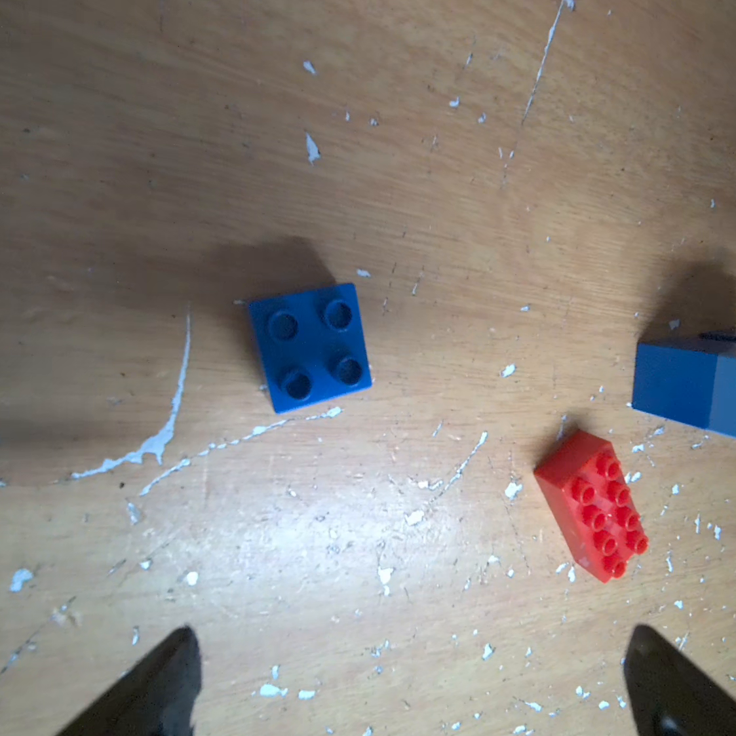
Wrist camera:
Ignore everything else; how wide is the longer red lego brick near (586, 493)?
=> 3.6 centimeters.
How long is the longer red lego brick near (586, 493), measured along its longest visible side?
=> 6.8 centimeters.
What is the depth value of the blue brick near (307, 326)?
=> 13.0 centimeters.
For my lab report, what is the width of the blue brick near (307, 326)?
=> 3.2 centimeters.
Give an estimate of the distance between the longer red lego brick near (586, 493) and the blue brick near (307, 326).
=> 14.4 centimeters.
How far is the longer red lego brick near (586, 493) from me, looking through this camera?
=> 19.9 centimeters.
